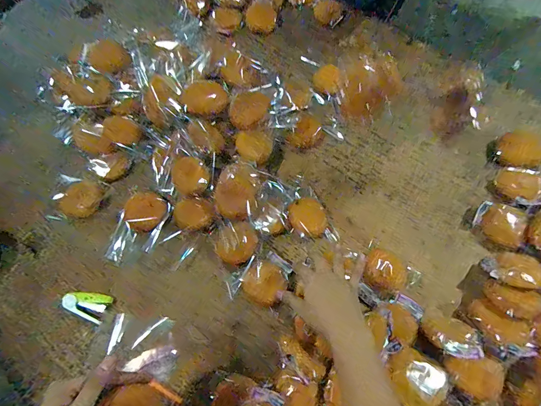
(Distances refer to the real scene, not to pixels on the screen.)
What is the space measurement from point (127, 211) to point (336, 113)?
1.725ft

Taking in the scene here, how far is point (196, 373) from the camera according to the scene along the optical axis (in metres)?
0.565

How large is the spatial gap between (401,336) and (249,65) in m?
0.648

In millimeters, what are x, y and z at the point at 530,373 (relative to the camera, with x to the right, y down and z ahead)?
(422, 276, 523)

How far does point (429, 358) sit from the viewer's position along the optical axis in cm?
53.0

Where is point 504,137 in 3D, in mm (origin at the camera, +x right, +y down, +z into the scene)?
(537, -150, 739)

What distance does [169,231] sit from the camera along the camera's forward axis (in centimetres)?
64.0

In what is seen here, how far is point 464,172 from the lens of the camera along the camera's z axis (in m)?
0.722

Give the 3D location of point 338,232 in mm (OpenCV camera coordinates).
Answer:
(139, 59, 658)

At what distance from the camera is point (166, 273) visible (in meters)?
0.633

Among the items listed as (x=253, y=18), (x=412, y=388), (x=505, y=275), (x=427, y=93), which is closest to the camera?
(x=412, y=388)

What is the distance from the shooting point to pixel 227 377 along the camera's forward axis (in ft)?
1.815

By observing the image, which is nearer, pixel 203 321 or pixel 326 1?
pixel 203 321

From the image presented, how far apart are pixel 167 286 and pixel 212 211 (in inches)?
6.65

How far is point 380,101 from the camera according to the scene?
2.682 ft

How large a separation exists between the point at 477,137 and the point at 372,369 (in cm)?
57.4

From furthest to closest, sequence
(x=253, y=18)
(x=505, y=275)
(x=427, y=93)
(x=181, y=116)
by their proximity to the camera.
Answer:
(x=253, y=18), (x=427, y=93), (x=181, y=116), (x=505, y=275)

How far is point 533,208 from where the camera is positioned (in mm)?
650

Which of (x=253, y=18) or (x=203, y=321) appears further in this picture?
(x=253, y=18)

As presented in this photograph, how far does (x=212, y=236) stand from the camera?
64.5 centimetres

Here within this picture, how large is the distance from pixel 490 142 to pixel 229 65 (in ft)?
2.059

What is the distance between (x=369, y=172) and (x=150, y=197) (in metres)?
0.481

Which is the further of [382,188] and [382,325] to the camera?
[382,188]
